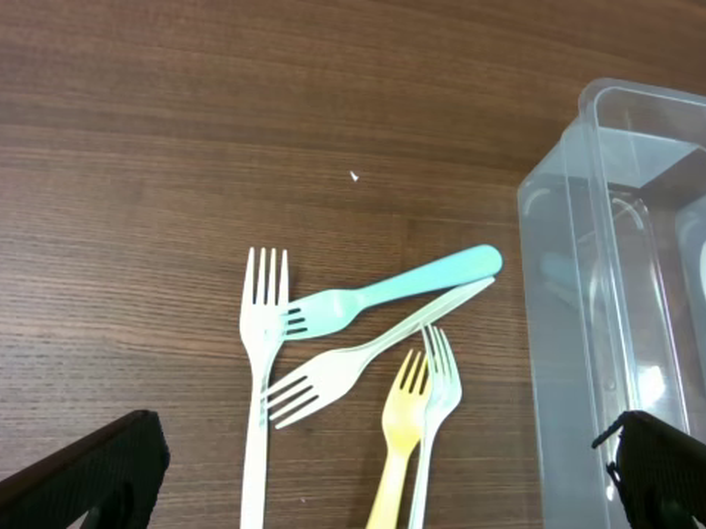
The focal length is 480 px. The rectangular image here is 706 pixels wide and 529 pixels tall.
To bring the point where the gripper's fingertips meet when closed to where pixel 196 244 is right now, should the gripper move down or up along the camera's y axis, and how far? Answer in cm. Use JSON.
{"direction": "up", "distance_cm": 4.6}

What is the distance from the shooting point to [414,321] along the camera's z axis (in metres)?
0.293

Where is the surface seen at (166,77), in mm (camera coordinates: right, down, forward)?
(-122, -124, 325)

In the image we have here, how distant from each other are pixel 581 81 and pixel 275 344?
32.7 cm

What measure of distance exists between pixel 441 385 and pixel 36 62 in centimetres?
32.3

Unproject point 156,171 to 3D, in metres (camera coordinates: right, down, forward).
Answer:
(-0.119, -0.057, 0.302)

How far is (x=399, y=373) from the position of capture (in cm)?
28.1

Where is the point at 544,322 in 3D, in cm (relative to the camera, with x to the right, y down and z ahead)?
(11.8, 3.6, 28.4)

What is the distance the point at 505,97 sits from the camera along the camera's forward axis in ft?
1.201

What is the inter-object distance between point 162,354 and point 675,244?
14.34 inches

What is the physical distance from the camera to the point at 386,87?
0.351 meters

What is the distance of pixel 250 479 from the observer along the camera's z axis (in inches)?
9.89

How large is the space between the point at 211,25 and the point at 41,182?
15.5cm

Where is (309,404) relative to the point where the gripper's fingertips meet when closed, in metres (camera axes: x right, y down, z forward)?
(-0.030, 0.044, 0.173)

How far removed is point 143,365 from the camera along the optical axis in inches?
10.40

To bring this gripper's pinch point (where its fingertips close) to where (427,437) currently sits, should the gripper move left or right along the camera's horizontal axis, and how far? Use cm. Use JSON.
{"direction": "right", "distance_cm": 3.6}

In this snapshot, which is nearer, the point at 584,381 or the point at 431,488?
the point at 584,381

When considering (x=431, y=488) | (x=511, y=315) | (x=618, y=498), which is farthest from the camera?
(x=511, y=315)

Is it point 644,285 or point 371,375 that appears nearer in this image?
point 371,375

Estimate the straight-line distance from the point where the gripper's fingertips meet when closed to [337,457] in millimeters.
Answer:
183

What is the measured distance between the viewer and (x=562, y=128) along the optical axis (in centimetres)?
36.6

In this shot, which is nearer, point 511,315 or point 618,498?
point 618,498

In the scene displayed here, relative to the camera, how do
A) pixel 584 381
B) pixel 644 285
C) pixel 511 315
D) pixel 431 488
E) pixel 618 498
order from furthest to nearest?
1. pixel 644 285
2. pixel 511 315
3. pixel 431 488
4. pixel 584 381
5. pixel 618 498

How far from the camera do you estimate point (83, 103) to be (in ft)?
1.017

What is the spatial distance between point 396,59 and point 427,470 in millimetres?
289

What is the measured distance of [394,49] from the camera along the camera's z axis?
14.34 inches

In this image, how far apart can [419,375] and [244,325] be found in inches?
4.16
